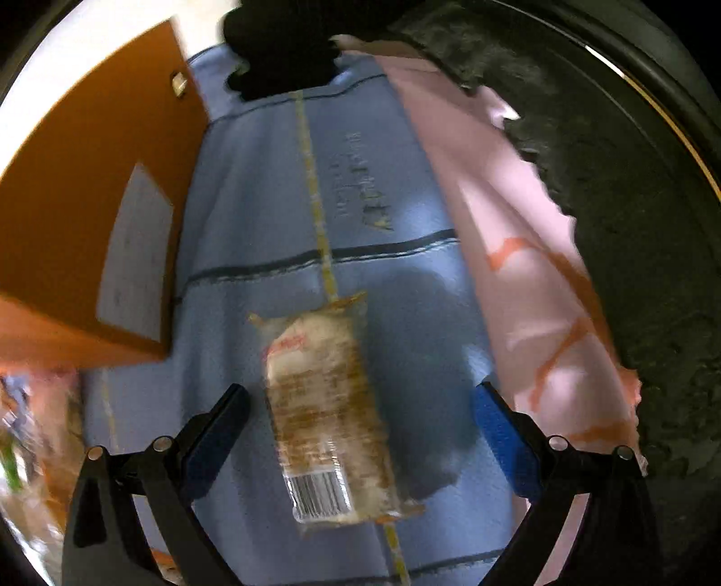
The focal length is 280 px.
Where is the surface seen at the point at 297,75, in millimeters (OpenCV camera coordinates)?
(-55, -198, 172)

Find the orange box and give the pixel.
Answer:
(80, 225)

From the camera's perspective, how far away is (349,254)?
142 mm

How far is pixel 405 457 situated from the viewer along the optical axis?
0.363 feet

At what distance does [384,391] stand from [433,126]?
0.20 m

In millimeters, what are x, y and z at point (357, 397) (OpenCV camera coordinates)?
(-1, 35, 102)

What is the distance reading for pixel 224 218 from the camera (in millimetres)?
145

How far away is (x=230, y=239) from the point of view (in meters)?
0.14

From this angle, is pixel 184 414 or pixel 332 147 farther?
pixel 332 147

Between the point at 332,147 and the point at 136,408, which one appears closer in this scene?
the point at 136,408

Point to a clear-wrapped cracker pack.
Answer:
(324, 415)

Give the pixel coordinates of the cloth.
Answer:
(406,179)

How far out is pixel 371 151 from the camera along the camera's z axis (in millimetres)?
171

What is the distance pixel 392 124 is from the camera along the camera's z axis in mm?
183

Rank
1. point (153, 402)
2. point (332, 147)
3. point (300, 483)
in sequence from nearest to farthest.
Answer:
point (300, 483) < point (153, 402) < point (332, 147)

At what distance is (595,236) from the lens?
100mm

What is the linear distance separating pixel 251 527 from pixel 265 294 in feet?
0.39

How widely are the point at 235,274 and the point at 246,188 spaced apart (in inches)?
2.42

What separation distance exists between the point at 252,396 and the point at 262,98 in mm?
234

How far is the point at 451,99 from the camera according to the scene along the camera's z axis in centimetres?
18.0
